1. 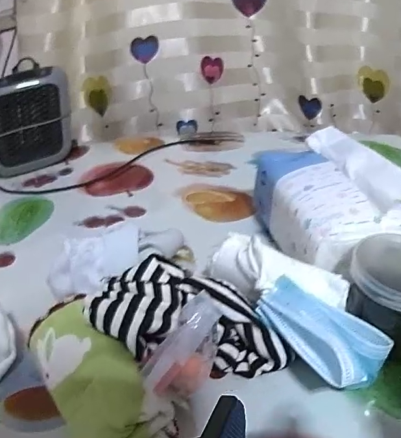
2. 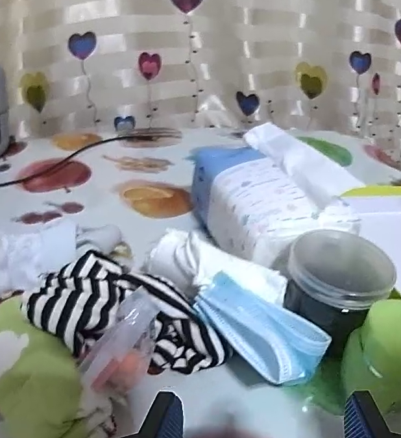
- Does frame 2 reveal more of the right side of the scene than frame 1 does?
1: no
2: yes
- 2
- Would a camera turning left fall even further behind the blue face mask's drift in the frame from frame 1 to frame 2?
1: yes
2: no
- 2
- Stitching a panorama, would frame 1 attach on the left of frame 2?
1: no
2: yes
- 2
